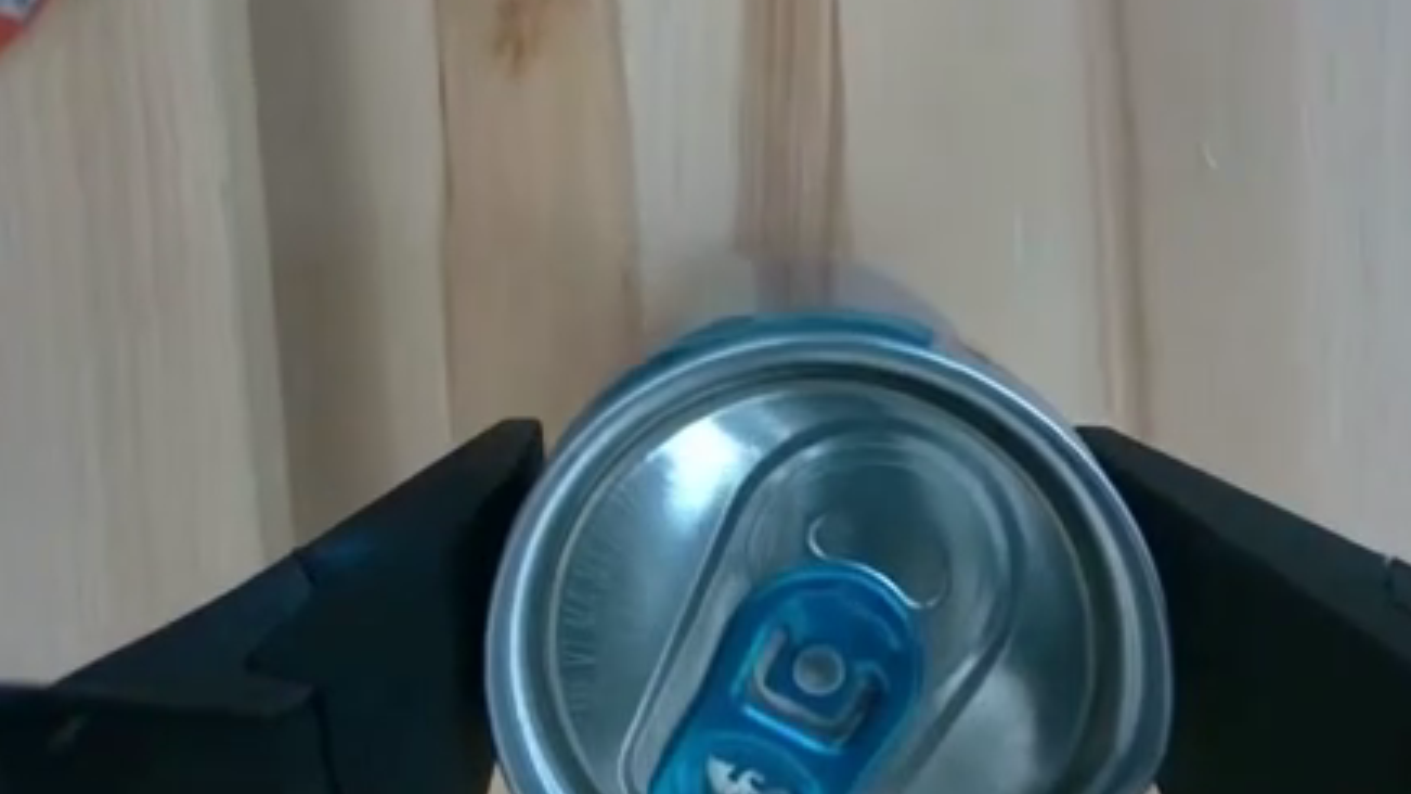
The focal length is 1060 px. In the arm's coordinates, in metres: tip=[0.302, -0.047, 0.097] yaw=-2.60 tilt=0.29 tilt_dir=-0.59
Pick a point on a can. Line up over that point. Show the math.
Can: at (833, 632)
Where the gripper would land: (805, 467)
Offset right in the image ≈ 0.003 m
Offset up in the image ≈ -0.004 m
Image right, in the arm's axes = (cos(yaw), sin(yaw)) = (cos(-2.60), sin(-2.60)) = (-0.857, -0.516)
Image up, in the arm's axes = (-sin(yaw), cos(yaw)) = (0.516, -0.857)
Move = offset right × image right + offset up × image up = 0.003 × (-0.857, -0.516) + (-0.004) × (0.516, -0.857) = (-0.005, 0.002) m
Goal = tip + move = (0.302, -0.047) + (-0.005, 0.002) = (0.297, -0.045) m
Length of the move = √((-0.005)² + 0.002²) = 0.005 m
Lined up to begin with (within 0.02 m)? 0.005 < 0.02, so yes
